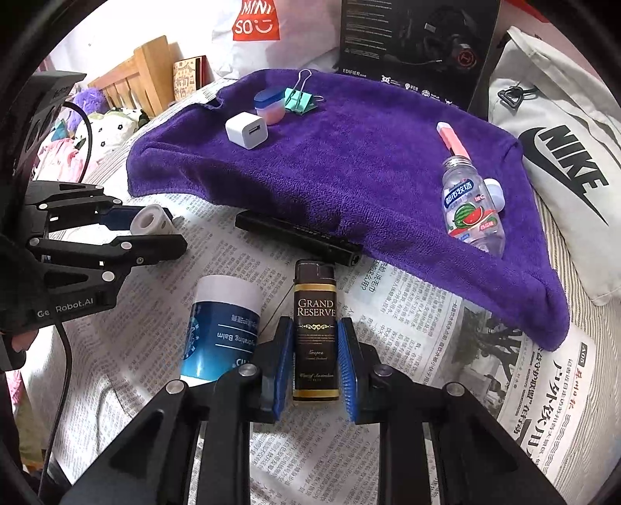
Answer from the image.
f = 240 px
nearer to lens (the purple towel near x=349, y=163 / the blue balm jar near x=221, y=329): The blue balm jar.
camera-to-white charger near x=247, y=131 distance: 179 millimetres.
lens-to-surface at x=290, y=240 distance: 138 millimetres.
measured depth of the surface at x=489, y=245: 117 millimetres.
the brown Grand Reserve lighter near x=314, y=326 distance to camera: 113 millimetres.
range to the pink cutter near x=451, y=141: 191 millimetres.
